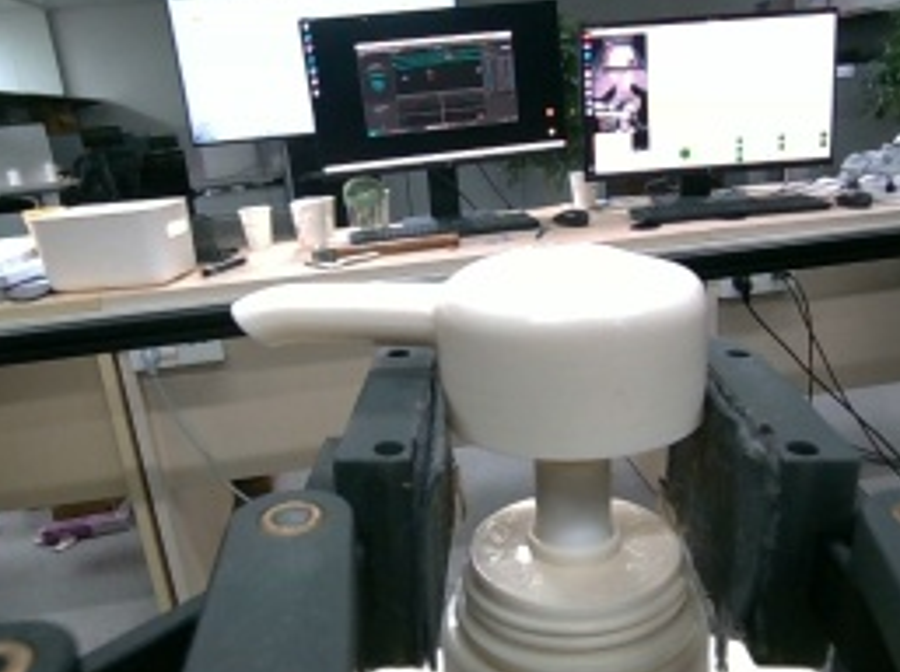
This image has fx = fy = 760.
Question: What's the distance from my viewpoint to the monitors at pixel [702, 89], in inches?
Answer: 67.3 in from the camera.

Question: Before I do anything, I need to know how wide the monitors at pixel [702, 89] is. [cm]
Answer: Maybe 32.0 cm.

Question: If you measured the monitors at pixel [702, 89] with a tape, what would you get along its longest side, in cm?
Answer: 56.9 cm, roughly.

